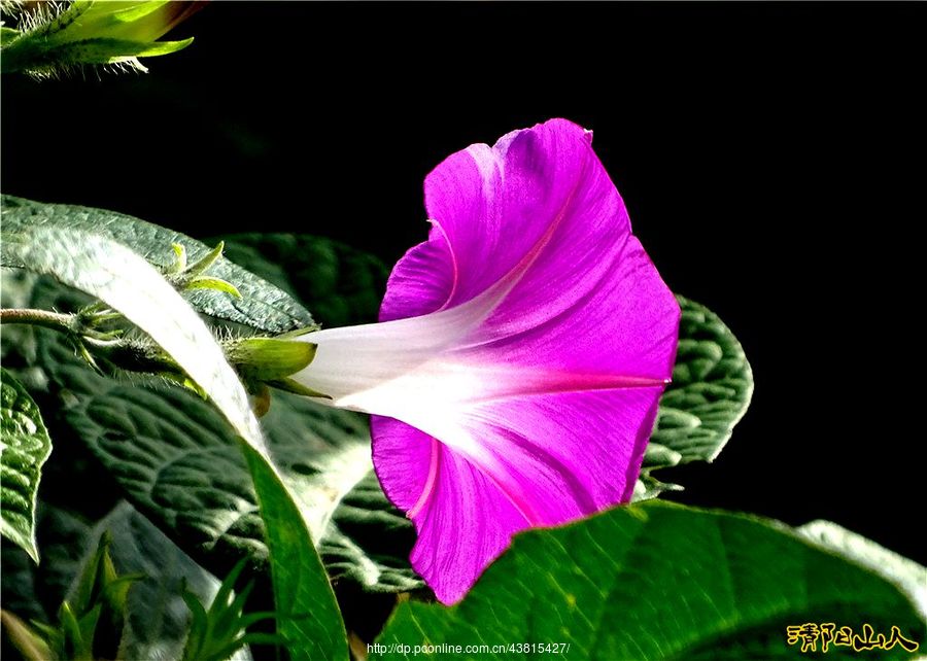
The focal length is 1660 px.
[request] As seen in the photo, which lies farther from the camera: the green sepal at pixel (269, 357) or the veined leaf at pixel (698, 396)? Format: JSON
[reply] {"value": "veined leaf"}
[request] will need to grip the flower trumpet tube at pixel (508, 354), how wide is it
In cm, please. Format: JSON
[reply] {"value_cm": 6.0}
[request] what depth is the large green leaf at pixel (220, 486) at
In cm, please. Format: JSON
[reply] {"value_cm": 21.9}
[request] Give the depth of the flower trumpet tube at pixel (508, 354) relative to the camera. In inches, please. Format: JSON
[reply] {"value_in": 8.0}
